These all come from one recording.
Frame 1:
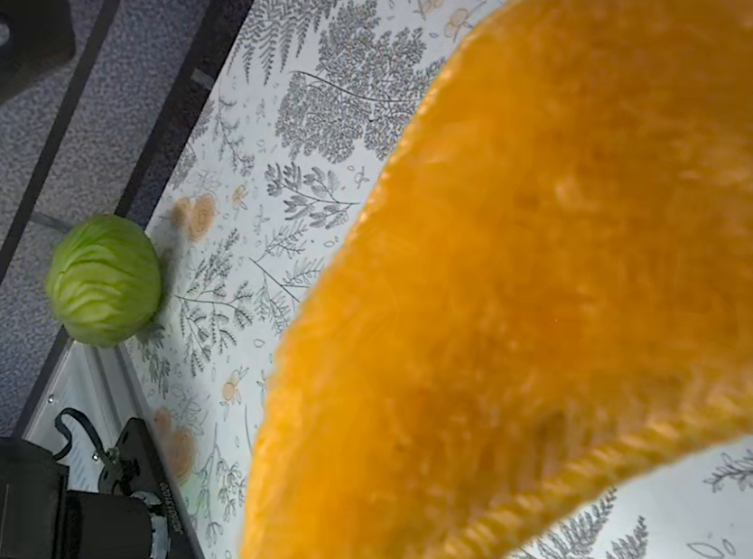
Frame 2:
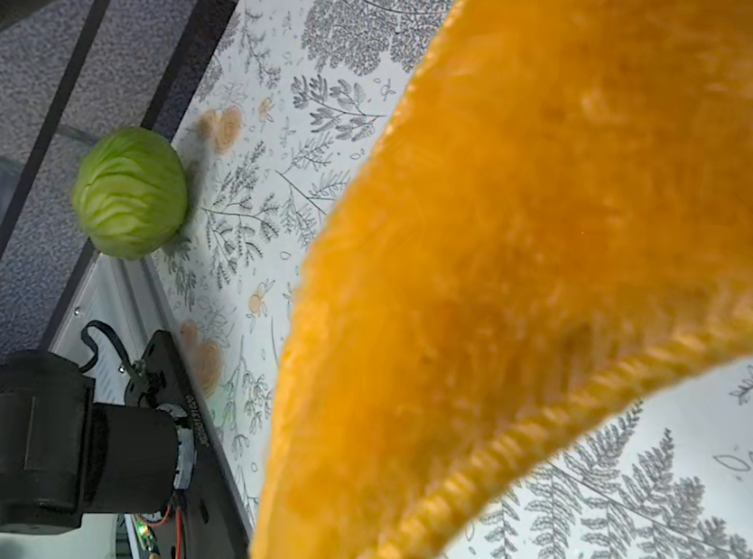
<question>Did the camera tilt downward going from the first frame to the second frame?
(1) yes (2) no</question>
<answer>(1)</answer>
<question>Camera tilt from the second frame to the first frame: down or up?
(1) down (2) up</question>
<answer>(2)</answer>
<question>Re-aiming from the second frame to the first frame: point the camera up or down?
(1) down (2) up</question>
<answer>(2)</answer>
